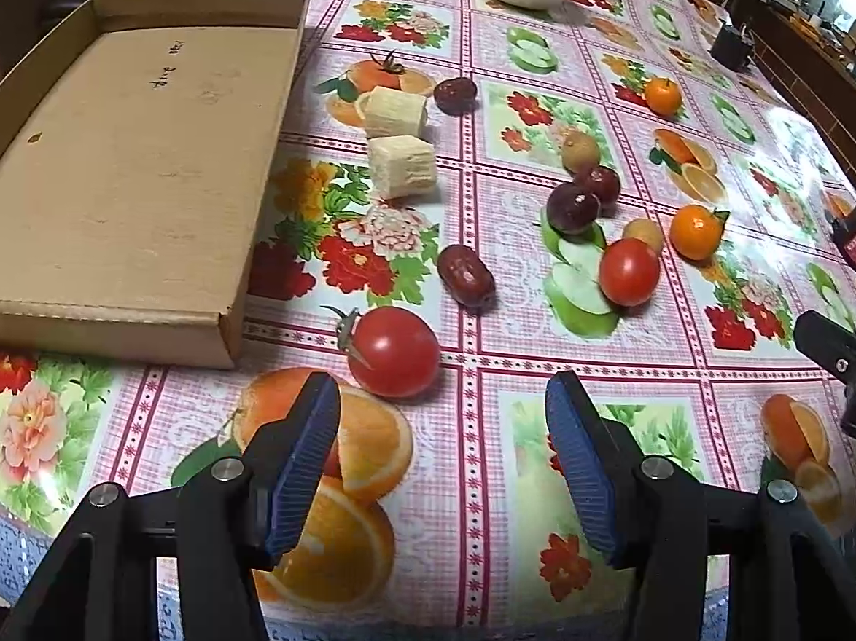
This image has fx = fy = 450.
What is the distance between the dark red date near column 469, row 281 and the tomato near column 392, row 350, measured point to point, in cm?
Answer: I get 5.3 cm.
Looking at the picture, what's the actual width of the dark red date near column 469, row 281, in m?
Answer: It measures about 0.019 m.
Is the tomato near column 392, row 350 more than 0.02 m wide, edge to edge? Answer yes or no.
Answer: yes
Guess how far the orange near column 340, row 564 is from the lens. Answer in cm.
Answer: 11.7 cm.
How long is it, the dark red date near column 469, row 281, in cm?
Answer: close to 3.1 cm
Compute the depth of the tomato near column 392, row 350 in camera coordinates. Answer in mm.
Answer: It's about 149 mm away.
